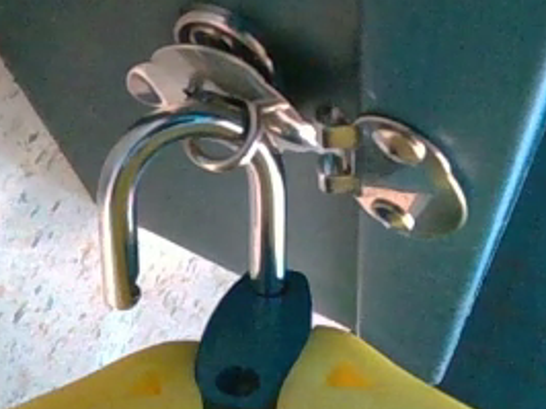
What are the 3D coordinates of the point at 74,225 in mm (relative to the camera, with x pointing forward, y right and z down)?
(161, -40, 4)

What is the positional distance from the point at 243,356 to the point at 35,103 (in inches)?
2.43

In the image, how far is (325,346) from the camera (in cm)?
9.0

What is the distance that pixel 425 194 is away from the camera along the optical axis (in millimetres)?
77

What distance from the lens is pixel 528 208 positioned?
0.652 metres

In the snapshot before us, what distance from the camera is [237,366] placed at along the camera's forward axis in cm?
8.3

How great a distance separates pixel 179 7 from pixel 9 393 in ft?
0.387

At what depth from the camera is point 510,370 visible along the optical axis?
0.658 meters

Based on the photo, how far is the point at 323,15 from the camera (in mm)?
62

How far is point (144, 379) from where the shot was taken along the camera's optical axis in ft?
0.268

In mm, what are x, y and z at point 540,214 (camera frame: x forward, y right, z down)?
(650, 211, 6)

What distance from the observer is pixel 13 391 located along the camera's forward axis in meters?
0.167

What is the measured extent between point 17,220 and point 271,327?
69mm

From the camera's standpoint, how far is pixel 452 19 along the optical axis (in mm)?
55

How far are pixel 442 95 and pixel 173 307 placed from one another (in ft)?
0.592

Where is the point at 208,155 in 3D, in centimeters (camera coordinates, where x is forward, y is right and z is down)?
(8.7, -0.7, -0.6)
